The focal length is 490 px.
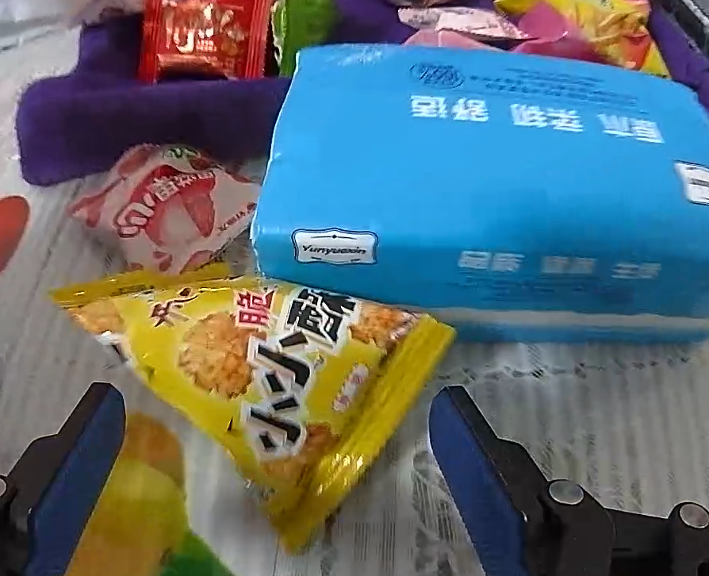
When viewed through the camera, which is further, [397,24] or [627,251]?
[397,24]

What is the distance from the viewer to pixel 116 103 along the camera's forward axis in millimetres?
177

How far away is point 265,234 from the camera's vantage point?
0.365 feet

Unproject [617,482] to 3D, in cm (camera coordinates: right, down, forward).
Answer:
(8.2, 5.9, 12.6)

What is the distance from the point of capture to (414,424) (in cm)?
13.9

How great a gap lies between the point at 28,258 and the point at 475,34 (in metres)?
0.231

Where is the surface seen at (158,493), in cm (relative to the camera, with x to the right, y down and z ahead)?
(-5.5, 6.1, 12.6)

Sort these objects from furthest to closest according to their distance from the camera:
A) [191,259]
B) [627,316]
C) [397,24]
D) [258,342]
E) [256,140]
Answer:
[397,24], [256,140], [191,259], [627,316], [258,342]

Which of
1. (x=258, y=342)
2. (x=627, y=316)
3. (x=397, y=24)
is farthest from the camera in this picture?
(x=397, y=24)

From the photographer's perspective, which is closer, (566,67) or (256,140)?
(566,67)

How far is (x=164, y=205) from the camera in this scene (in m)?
0.160

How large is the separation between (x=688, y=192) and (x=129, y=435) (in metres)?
0.180

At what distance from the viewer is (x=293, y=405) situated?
0.339 feet

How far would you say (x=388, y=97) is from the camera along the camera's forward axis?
128 millimetres

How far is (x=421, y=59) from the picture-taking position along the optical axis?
140 millimetres

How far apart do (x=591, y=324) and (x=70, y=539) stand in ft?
0.465

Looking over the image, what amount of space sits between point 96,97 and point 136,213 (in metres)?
0.068

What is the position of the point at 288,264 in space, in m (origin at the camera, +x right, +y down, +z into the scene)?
(-0.016, -0.006, 0.117)

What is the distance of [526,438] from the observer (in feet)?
0.446

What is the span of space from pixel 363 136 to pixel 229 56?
13.1 centimetres

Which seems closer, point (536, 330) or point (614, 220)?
point (614, 220)

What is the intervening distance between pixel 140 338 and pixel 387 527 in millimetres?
82

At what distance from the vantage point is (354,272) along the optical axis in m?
0.119
